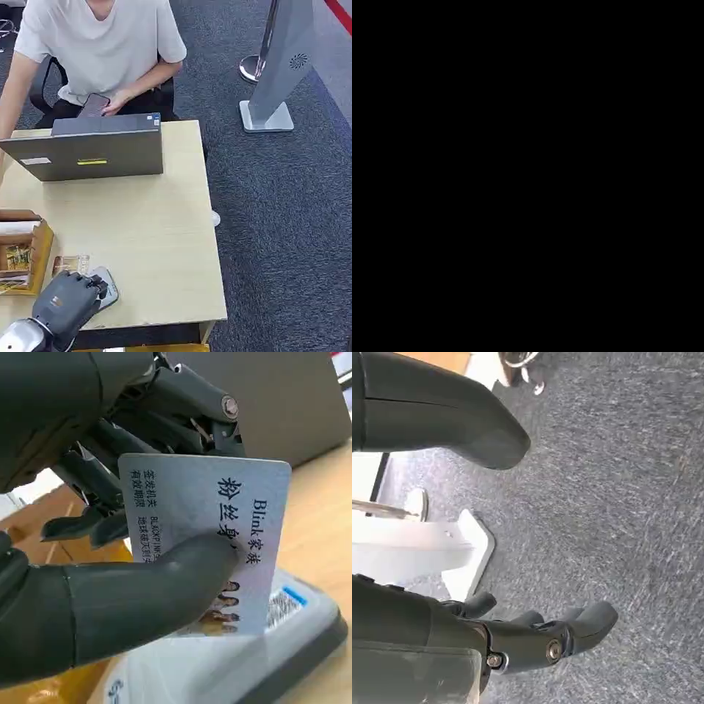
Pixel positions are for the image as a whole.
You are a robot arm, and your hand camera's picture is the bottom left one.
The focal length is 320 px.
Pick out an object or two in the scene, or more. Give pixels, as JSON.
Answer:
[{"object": "white printed card", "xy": [198, 502]}]

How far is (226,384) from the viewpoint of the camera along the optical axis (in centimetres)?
39.7

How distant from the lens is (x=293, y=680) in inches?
5.31

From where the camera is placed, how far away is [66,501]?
33.4 cm

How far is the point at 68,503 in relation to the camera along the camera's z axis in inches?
13.14
